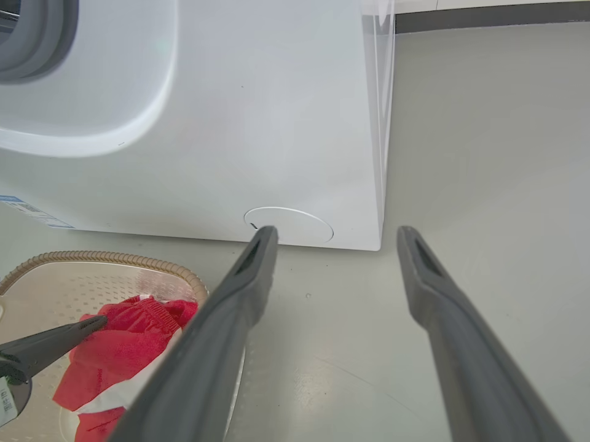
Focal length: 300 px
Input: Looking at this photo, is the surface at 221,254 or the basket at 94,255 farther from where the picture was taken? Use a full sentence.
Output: Depth comparison of the surface at 221,254 and the basket at 94,255: the farther is the surface at 221,254.
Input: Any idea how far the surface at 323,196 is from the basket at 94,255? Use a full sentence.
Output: The 3D distance between the surface at 323,196 and the basket at 94,255 comes to 27.0 cm.
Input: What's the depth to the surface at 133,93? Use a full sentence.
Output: From the lens, the surface at 133,93 is about 26.3 cm away.
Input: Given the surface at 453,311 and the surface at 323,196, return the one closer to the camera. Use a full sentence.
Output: In the depth comparison of the surface at 453,311 and the surface at 323,196, the closer one is the surface at 453,311.
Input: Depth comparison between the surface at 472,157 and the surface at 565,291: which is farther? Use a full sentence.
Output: As for the surface at 472,157 and the surface at 565,291, the farther away is the surface at 472,157.
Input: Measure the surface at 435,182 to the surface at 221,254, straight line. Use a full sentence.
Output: In the real scene, the surface at 435,182 and the surface at 221,254 are separated by 36.3 cm, point to point.
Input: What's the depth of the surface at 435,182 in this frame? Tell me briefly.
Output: The depth of the surface at 435,182 is 46.9 cm.
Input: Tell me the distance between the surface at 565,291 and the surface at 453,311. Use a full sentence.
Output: The direct distance between the surface at 565,291 and the surface at 453,311 works out to 40.4 cm.
